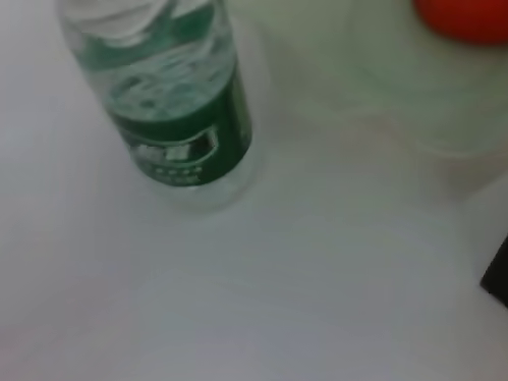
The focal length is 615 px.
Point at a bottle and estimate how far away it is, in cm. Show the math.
Pixel: (173, 102)
Edge pixels: (105, 110), (242, 80)
Size in the image = √((242 - 105)² + (110 - 80)²) = 140 px
True size ≈ 5.6 cm
Depth = focal length · true size / size in the image = 615 · 5.6 / 140 = 24.6 cm
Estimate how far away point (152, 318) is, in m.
0.291
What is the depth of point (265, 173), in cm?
32.0
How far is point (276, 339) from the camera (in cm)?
28.6
